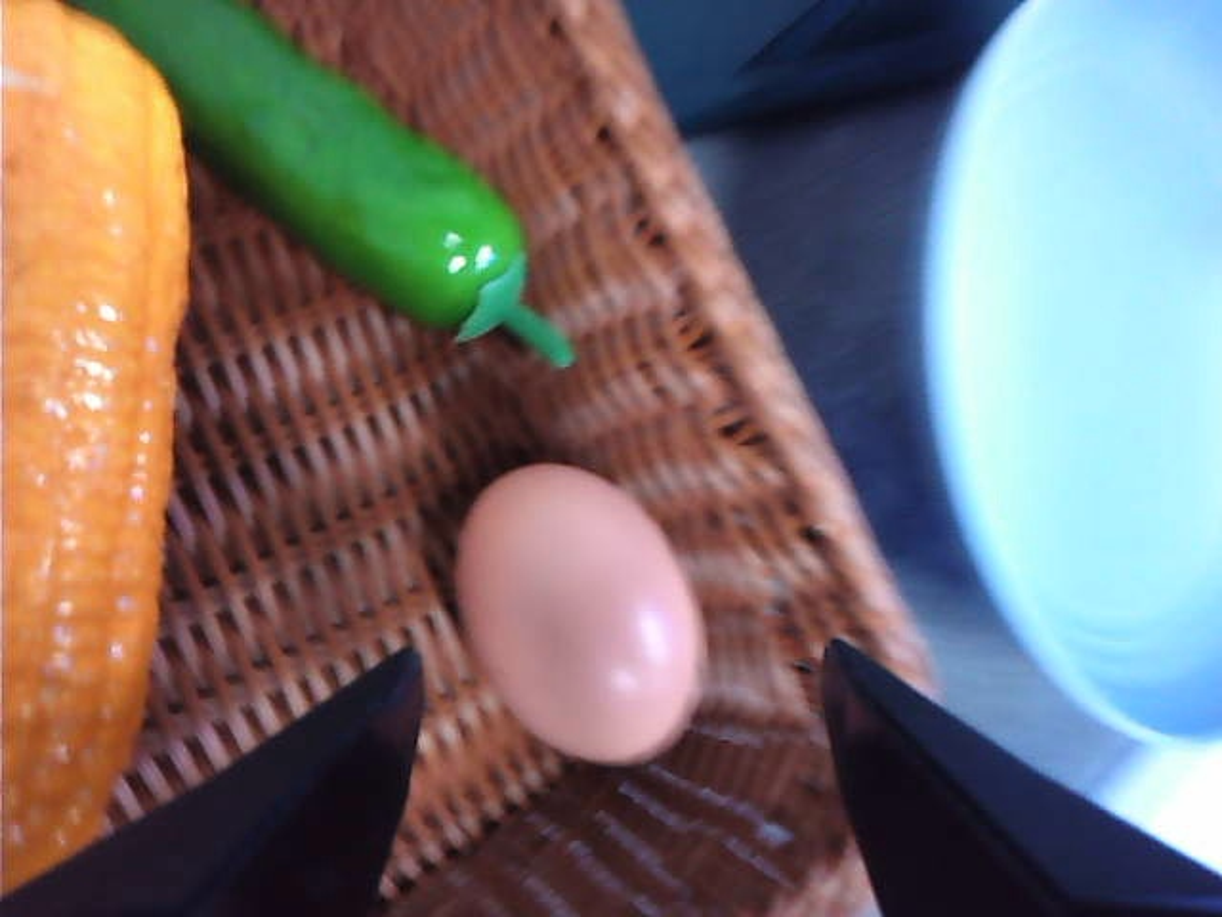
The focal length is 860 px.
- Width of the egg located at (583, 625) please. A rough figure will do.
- 4cm
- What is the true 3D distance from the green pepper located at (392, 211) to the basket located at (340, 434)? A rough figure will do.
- 5cm
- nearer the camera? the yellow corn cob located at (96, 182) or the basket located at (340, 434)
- the yellow corn cob
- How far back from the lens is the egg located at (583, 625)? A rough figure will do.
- 16cm
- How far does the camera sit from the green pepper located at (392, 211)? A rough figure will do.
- 16cm
